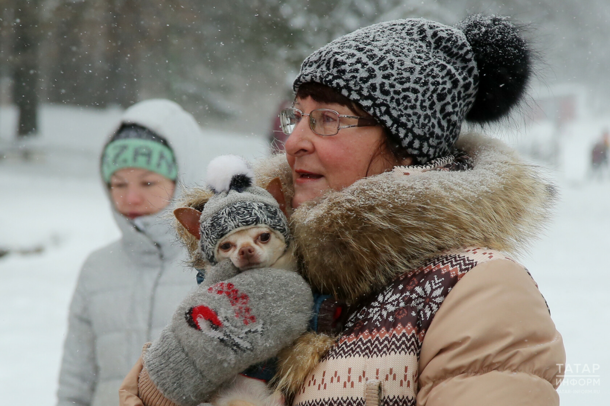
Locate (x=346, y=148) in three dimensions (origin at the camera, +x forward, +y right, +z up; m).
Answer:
(3.07, 0.12, 0.16)

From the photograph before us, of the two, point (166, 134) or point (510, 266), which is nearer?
point (510, 266)

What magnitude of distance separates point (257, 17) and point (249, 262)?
1486 centimetres

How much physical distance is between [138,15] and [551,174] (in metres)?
21.0

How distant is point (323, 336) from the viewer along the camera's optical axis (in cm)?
256

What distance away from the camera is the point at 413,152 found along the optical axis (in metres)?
3.09

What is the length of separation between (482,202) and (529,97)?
3.08 feet

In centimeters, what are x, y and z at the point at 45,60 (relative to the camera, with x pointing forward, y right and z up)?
(2545, -639, 353)

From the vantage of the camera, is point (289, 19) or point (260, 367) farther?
point (289, 19)

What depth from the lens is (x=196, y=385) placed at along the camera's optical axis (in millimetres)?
2459

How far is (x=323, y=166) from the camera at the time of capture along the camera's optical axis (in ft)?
10.2

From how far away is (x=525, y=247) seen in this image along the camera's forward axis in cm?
293

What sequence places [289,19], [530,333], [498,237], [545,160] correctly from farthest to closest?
[545,160]
[289,19]
[498,237]
[530,333]

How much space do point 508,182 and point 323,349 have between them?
76 cm

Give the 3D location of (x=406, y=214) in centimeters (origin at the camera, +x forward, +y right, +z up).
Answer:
(262, 26, -3)

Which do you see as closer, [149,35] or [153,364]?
[153,364]

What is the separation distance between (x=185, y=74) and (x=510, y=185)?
70.7 ft

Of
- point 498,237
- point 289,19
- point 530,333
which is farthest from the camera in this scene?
point 289,19

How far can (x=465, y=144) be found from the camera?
3416 mm

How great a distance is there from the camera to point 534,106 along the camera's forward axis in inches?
151

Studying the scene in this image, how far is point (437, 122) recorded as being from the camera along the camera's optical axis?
3.09 metres

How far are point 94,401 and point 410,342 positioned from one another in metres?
2.88

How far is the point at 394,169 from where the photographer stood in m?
2.94
